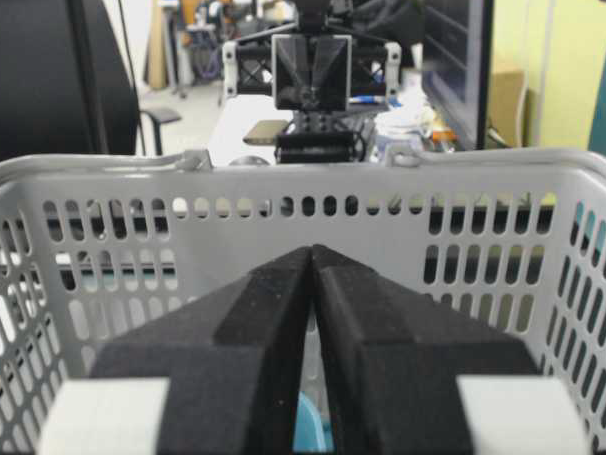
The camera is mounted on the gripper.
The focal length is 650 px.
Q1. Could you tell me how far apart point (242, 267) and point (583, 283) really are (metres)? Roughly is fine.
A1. 0.19m

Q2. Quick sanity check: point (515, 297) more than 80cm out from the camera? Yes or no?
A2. no

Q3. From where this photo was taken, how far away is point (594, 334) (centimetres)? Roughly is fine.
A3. 33cm

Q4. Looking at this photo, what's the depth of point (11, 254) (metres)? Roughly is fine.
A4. 0.35m

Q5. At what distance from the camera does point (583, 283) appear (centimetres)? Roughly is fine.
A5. 34cm

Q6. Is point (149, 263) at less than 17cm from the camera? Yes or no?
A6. no

